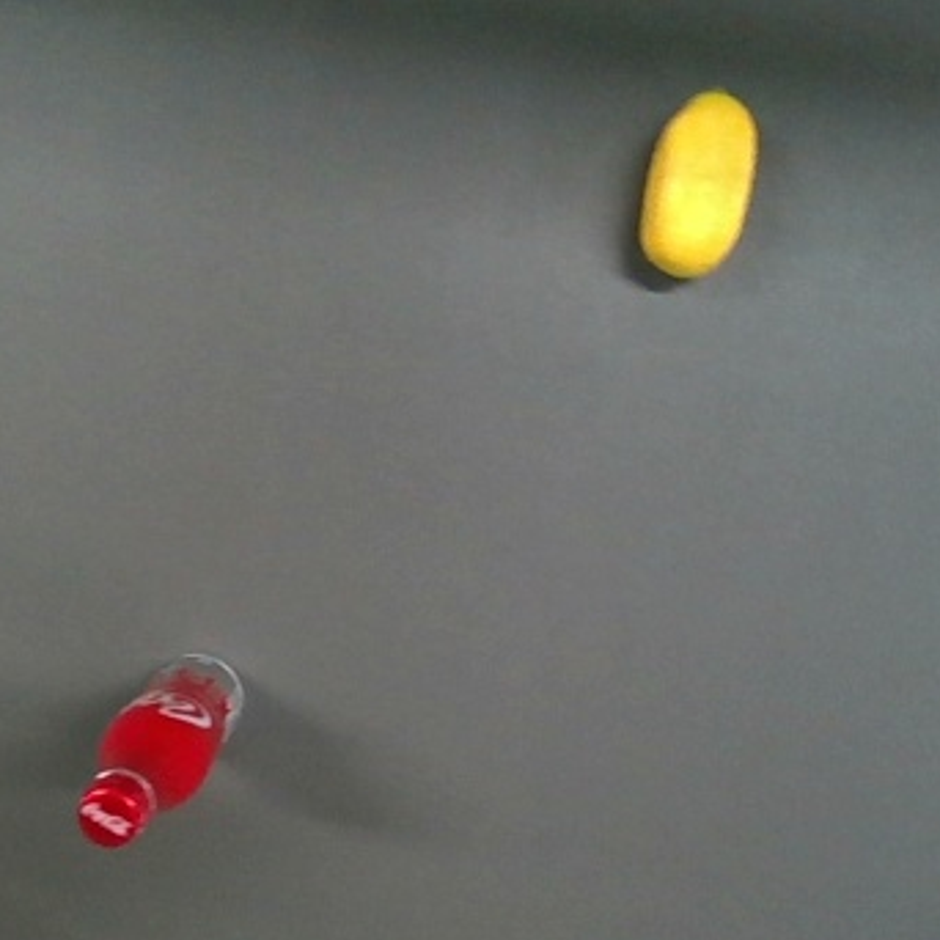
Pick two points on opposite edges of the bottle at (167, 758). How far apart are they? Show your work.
Actual span: about 5.2 cm
Opposite edges: (118, 713), (199, 788)
Span in the image = sqrt((199 - 118)^2 + (788 - 713)^2) = 110 px
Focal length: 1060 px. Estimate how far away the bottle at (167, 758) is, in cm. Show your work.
Depth = focal length * actual span / span in the image = 1060 * 5.2 / 110 = 50.1 cm
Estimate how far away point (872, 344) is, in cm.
56.3
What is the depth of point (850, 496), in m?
0.578
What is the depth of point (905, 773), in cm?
60.6
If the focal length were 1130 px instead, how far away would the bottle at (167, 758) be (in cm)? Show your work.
Depth = focal length * actual span / span in the image = 1130 * 5.2 / 110 = 53.4 cm
